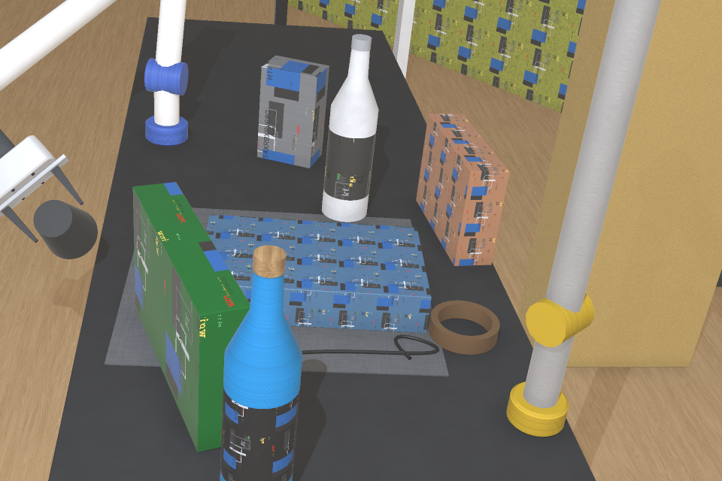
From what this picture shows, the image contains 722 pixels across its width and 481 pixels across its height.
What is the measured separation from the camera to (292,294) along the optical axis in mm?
1262

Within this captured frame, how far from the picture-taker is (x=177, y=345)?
3.537ft

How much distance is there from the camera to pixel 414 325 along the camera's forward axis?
4.256ft

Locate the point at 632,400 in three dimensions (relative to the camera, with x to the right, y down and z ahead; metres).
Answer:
(0.750, 0.441, 2.615)

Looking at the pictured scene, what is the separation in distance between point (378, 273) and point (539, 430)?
12.52 inches

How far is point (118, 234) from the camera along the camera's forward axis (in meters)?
1.456

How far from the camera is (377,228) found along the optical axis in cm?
142.9

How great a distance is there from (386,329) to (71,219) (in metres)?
0.445

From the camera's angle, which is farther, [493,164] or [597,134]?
[493,164]

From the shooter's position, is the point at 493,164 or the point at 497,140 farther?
the point at 497,140

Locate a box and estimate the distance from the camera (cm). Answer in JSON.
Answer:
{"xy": [334, 270], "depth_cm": 130.9}

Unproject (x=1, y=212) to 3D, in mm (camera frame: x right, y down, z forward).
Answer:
(-489, -38, 1291)

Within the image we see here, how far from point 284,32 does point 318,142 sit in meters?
0.755

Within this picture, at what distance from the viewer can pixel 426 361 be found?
124.9 centimetres

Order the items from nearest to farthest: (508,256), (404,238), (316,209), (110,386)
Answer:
(110,386)
(404,238)
(316,209)
(508,256)

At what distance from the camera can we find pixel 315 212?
1583 mm

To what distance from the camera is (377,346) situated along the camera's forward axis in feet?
4.154

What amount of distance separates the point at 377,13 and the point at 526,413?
4.240 meters
